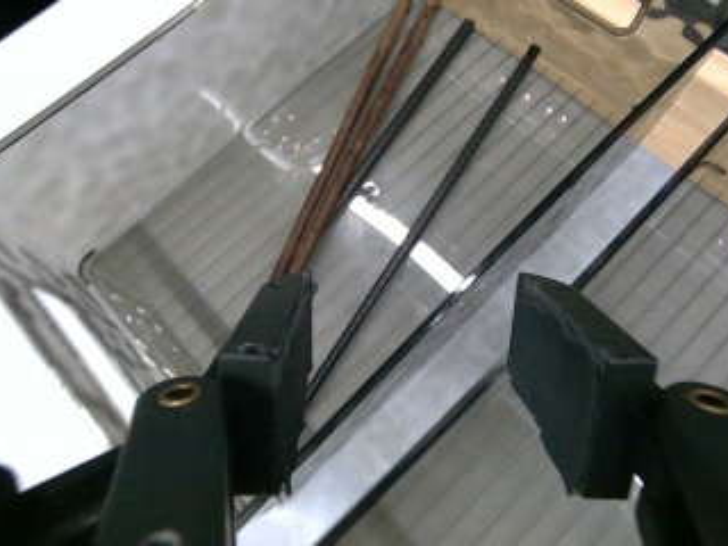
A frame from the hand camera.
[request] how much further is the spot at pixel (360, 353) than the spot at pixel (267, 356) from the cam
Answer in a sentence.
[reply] The depth of the spot at pixel (360, 353) minus the depth of the spot at pixel (267, 356) comes out to 145mm.
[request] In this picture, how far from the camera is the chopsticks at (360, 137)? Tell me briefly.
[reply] The chopsticks at (360, 137) are at a depth of 249mm.
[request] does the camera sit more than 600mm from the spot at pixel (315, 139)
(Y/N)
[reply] N
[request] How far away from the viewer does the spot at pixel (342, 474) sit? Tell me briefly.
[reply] The depth of the spot at pixel (342, 474) is 202mm.
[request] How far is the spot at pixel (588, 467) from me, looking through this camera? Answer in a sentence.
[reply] The distance between the lens and the spot at pixel (588, 467) is 72mm.
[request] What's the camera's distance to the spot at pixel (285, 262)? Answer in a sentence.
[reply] In this image, the depth of the spot at pixel (285, 262) is roughly 231mm.
